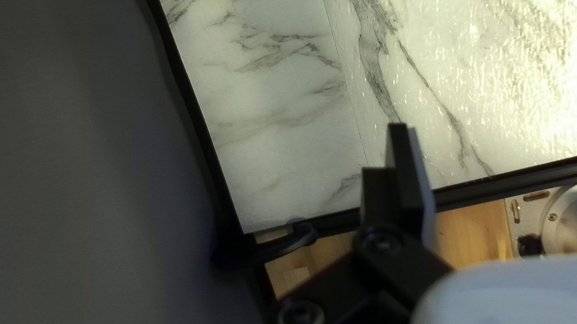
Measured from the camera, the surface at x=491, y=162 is 53.9 centimeters away.
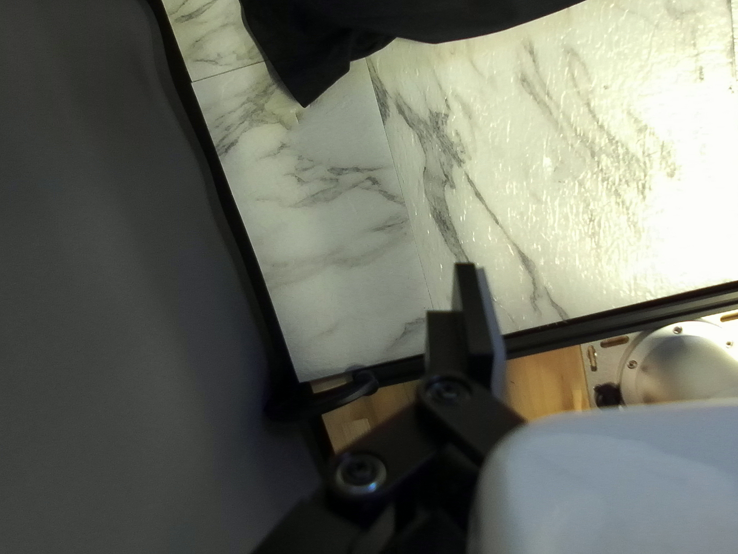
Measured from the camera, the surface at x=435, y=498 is 10.7 centimeters away.
